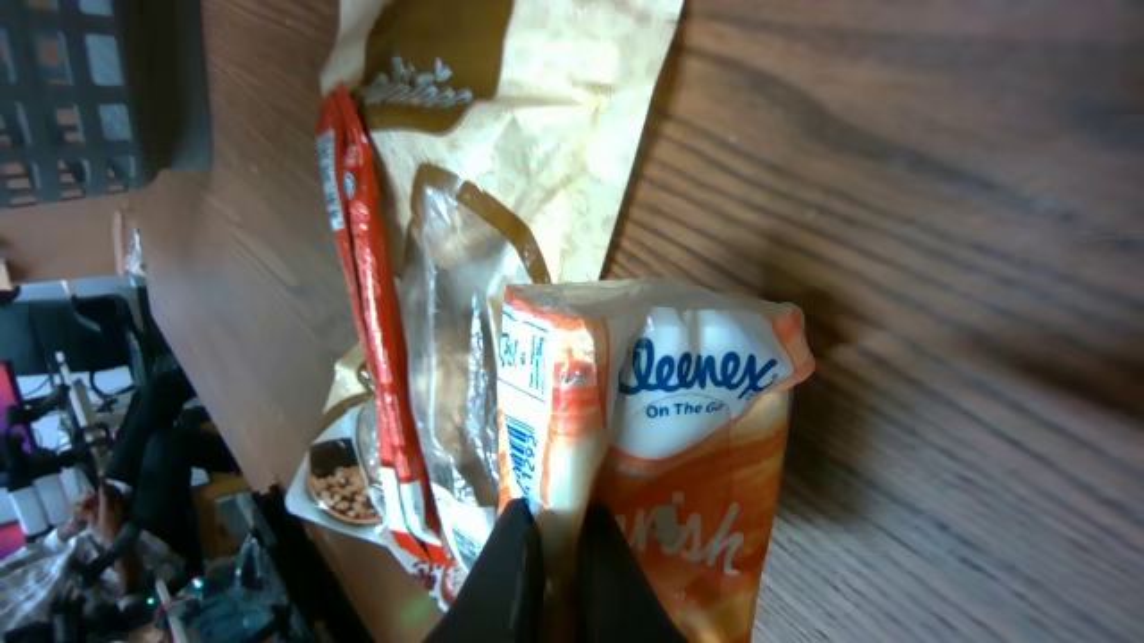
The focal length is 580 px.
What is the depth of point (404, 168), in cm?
16.6
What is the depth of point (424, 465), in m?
0.187
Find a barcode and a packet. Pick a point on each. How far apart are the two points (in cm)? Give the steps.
Barcode: pixel (522, 434), depth ≈ 8.6 cm
Packet: pixel (653, 367), depth ≈ 8.3 cm
Gap across the image ≈ 2.2 cm
Depth gap = 8.6 − 8.3 = 0.3 cm
Straight-line distance = √(gap across the image² + depth gap²) = √(2.2² + 0.3²) = 2.2 cm
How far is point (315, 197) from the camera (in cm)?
28.2
